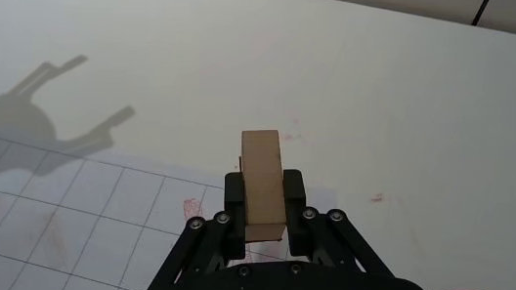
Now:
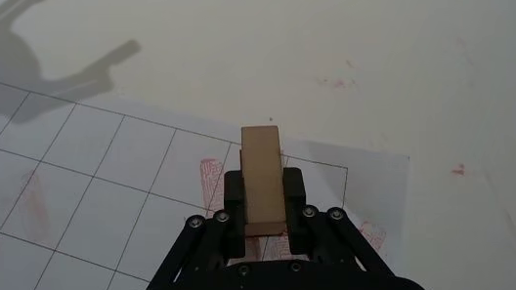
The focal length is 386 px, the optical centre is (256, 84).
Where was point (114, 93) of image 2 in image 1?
[115, 149]
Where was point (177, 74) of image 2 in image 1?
[164, 133]
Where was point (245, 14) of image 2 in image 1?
[216, 84]
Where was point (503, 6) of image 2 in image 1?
[413, 71]
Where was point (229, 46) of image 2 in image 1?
[204, 110]
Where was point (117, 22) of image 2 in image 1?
[116, 94]
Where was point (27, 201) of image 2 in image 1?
[49, 237]
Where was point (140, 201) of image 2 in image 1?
[137, 233]
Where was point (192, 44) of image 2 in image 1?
[175, 109]
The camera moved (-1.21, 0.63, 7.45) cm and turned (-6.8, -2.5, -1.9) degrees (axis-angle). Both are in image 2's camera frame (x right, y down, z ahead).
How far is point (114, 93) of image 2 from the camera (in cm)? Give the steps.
Match in image 1: (115, 149)
Lens distortion: small
Without the rotation = (115, 149) rotated by (6.8, 2.5, 1.9) degrees = (134, 98)
Parallax in x = 134 − 114 = 20 px
Pixels from centre = 134 − 256 = -122 px
Depth = (focal length × move right − pixels from centre × move ahead) / parallax = (386 × (-1.21) − (-122) × 7.45) / 20 = (-467.06 − (-908.9)) / 20 = 441.84 / 20 = 22.1 cm
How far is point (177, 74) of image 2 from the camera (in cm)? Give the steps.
Match in image 1: (164, 133)
Lens distortion: small
Without the rotation = (164, 133) rotated by (6.8, 2.5, 1.9) degrees = (181, 84)
Parallax in y = 84 − 74 = 10 px
Pixels from centre = 84 − 84 = 0 px
Depth = (focal length × move down − pixels from centre × move ahead) / parallax = (386 × 0.63 − 0 × 7.45) / 10 = (243.18 − 0) / 10 = 243.18 / 10 = 24.3 cm
